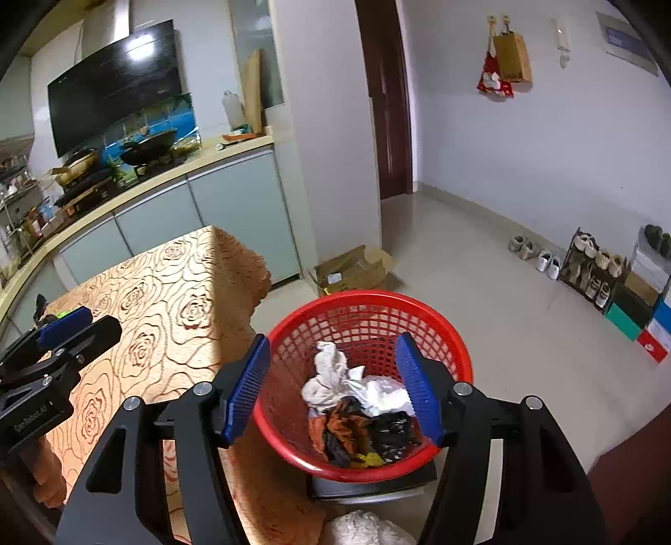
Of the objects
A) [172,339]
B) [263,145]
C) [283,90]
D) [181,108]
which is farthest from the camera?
[181,108]

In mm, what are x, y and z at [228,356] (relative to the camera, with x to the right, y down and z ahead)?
(-121, 93, 272)

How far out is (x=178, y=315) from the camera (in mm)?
295

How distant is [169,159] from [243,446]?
130.1 centimetres

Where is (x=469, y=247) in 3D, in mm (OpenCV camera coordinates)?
(851, -172, 1453)

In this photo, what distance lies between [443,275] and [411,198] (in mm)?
1070

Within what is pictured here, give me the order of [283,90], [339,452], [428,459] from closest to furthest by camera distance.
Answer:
1. [428,459]
2. [339,452]
3. [283,90]

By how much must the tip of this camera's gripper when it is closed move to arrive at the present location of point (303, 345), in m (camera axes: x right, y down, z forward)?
(-0.036, 0.045, 0.163)

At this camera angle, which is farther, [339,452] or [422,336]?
[422,336]

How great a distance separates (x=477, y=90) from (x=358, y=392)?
1935 millimetres

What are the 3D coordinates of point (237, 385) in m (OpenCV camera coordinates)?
(-0.034, 0.038, 0.080)

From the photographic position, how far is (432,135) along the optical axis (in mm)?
1804

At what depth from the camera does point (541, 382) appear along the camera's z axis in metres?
0.708

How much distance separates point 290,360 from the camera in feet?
0.916

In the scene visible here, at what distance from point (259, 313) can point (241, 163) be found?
725 millimetres

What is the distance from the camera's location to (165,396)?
7.89 inches

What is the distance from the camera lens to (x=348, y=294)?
0.973ft

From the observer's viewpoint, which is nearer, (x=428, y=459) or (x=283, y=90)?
(x=428, y=459)

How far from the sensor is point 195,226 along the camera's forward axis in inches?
38.26

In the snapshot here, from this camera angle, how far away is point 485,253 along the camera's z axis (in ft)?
4.553

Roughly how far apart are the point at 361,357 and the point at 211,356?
0.618 ft

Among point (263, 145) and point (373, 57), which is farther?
point (373, 57)

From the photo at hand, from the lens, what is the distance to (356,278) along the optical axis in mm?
1010

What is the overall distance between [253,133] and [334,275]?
2.356ft

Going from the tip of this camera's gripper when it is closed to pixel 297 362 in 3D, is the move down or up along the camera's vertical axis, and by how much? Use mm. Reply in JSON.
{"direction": "down", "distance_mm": 66}

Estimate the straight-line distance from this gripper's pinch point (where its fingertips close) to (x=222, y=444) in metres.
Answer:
0.079

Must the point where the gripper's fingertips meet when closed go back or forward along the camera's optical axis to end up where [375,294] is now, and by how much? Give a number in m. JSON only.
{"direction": "forward", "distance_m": 0.161}
